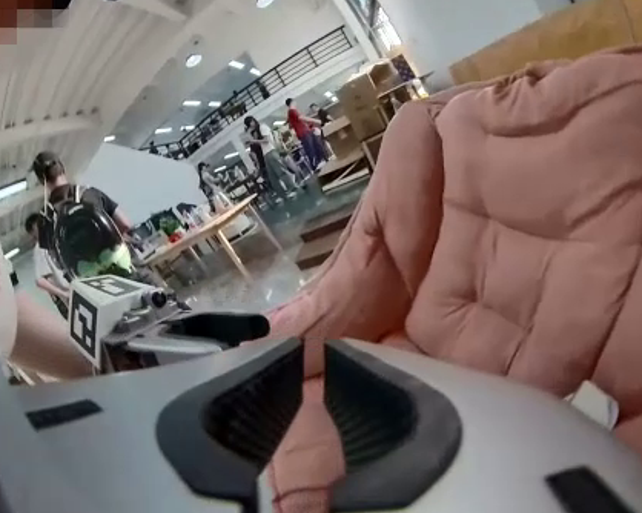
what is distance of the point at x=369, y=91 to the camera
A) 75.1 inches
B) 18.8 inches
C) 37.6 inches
A
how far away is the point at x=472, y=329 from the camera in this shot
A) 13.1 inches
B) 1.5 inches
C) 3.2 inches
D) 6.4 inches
A
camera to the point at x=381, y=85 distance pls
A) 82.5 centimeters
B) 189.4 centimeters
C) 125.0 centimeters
B
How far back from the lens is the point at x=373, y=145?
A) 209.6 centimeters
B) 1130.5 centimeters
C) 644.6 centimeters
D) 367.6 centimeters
A
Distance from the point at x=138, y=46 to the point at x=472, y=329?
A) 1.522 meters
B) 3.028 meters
B
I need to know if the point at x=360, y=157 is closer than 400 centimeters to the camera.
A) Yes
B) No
A
